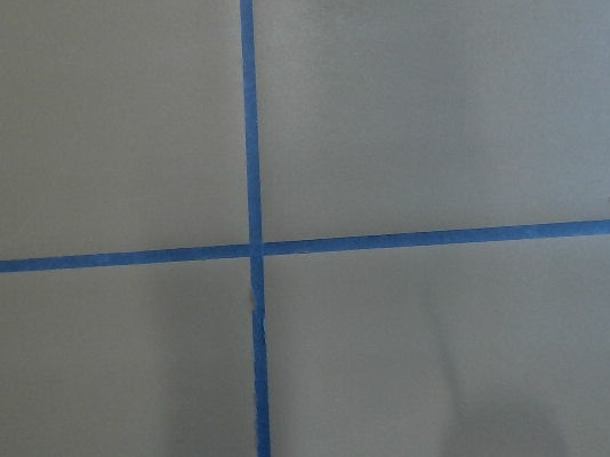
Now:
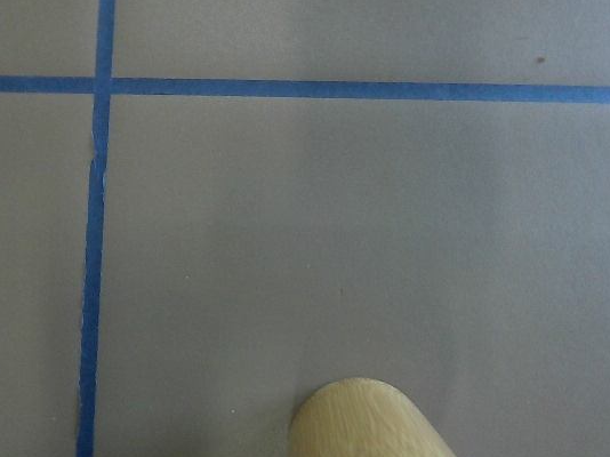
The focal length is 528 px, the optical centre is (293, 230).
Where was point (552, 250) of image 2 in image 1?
out of view
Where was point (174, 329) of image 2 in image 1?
[330, 443]
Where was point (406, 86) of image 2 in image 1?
[500, 229]
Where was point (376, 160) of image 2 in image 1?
[482, 293]
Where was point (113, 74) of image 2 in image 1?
[264, 240]
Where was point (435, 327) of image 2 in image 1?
[547, 429]
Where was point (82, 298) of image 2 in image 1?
[255, 422]
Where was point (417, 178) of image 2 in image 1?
[518, 305]
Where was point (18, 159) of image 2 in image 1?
[196, 313]
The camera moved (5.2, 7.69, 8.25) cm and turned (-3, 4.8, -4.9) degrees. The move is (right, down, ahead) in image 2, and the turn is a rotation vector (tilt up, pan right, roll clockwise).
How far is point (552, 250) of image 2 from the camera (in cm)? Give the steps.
In image 1: out of view, so can't triangulate
Depth ≈ 31.1 cm
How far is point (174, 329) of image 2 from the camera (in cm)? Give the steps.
In image 1: (330, 443)
Lens distortion: small
Without the rotation = (330, 443) rotated by (3, -4.8, 4.9) degrees = (269, 412)
Shift in x = 269 − 174 = 95 px
Pixels from centre = 269 − 293 = -24 px
Depth = (focal length × move right − pixels from centre × move ahead) / shift = (528 × 5.2 − (-24) × 8.25) / 95 = (2745.6 − (-198)) / 95 = 2943.6 / 95 = 31.0 cm
